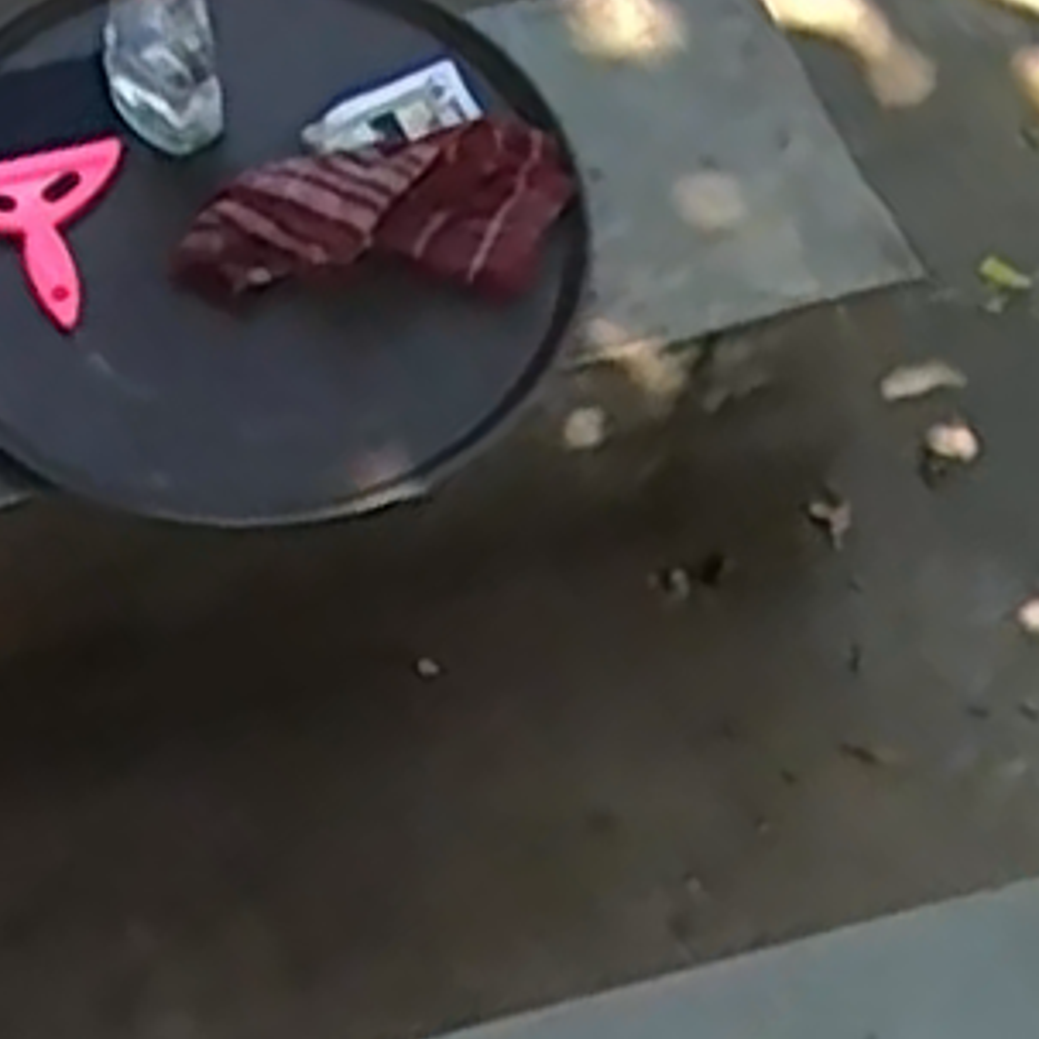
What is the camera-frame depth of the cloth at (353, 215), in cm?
134.3
